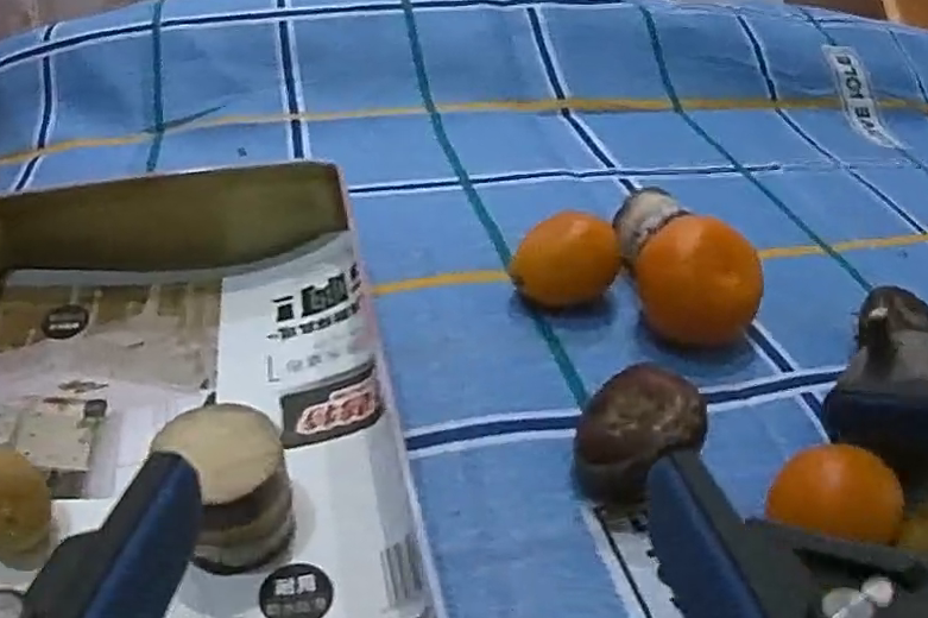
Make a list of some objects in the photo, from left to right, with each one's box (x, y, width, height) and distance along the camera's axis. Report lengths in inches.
1. beige cylindrical object: [151, 403, 144, 171]; 6.5 in
2. orange fruit: [509, 210, 111, 99]; 10.0 in
3. brown mushroom: [574, 364, 133, 143]; 7.4 in
4. beige cylindrical object: [613, 187, 73, 83]; 10.7 in
5. orange fruit: [633, 214, 131, 133]; 9.1 in

